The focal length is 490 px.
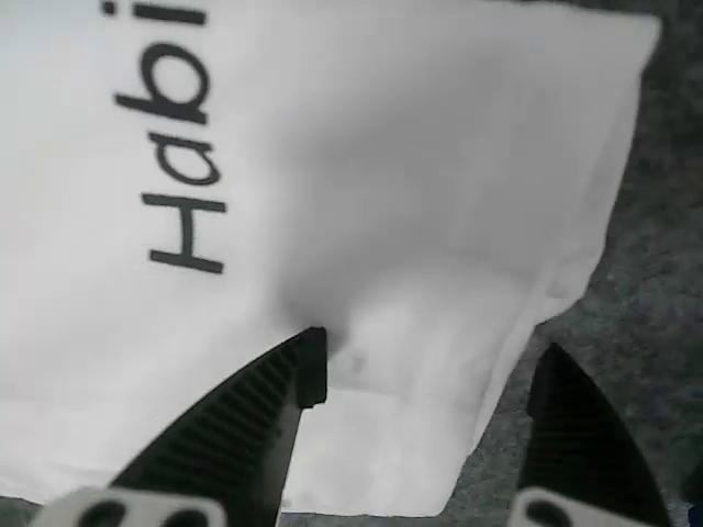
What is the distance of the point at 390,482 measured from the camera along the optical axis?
0.190 meters

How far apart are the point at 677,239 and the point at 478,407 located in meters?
0.079

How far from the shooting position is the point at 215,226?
0.126 m

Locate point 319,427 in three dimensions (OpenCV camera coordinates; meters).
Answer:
(-0.015, 0.058, 0.176)

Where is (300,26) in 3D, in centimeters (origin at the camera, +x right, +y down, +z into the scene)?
(-1.3, -5.1, 10.8)

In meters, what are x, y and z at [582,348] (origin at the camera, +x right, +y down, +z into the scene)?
(0.069, 0.026, 0.156)

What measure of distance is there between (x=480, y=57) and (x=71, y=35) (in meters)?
0.091

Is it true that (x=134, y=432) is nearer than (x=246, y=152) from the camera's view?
No

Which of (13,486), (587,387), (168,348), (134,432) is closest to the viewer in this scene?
(587,387)

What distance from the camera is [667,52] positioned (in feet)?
0.358

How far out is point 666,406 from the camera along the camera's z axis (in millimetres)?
170

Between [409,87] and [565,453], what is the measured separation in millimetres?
83

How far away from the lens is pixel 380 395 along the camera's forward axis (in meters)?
0.158

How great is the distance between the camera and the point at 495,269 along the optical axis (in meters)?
0.136

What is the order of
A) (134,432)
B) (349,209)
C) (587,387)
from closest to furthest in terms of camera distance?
(587,387)
(349,209)
(134,432)

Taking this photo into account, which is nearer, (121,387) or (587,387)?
(587,387)

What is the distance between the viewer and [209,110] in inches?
4.64

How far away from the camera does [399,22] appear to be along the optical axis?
107 millimetres

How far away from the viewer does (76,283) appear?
0.144 meters

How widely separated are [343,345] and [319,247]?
0.031 m

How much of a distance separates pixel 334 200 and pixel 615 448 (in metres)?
0.083

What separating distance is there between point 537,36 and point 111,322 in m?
0.140

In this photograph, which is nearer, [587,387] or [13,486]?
[587,387]
